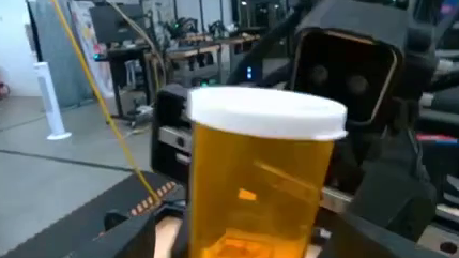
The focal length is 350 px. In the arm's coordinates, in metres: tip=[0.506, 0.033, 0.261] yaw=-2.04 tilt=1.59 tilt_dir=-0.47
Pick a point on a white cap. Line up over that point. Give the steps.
White cap: at (257, 111)
Going straight down, the gripper lands at: (243, 232)
Gap right in the picture: about 0.005 m
Gap up in the picture: about -0.008 m, after correcting for the viewing angle (in raw pixels, the point is above the landing spot)
Picture right, in the arm's axes = (cos(yaw), sin(yaw)) = (cos(-2.04), sin(-2.04)) = (-0.452, -0.892)
Picture up, in the arm's axes = (-sin(yaw), cos(yaw)) = (0.892, -0.452)
Move = gap right * picture right + gap up * picture up = 0.005 * (-0.452, -0.892) + (-0.008) * (0.892, -0.452) = (-0.009, -0.001) m
Target = tip + move = (0.506, 0.033) + (-0.009, -0.001) = (0.497, 0.032) m
Length of the move = sqrt((-0.009)^2 + (-0.001)^2) = 0.009 m
Lined up before moving (within 0.02 m)? 0.009 < 0.02, so yes
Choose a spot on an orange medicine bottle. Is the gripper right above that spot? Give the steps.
Orange medicine bottle: at (266, 132)
Going straight down, the gripper lands at: (243, 232)
Gap right in the picture: about 0.007 m
Gap up in the picture: about -0.010 m, after correcting for the viewing angle (in raw pixels, the point is above the landing spot)
Picture right, in the arm's axes = (cos(yaw), sin(yaw)) = (cos(-2.04), sin(-2.04)) = (-0.452, -0.892)
Picture up, in the arm's axes = (-sin(yaw), cos(yaw)) = (0.892, -0.452)
Move = gap right * picture right + gap up * picture up = 0.007 * (-0.452, -0.892) + (-0.010) * (0.892, -0.452) = (-0.012, -0.002) m
Target = tip + move = (0.506, 0.033) + (-0.012, -0.002) = (0.494, 0.031) m
Length of the move = sqrt((-0.012)^2 + (-0.002)^2) = 0.012 m
Lined up (within 0.02 m)? 0.012 < 0.02, so yes
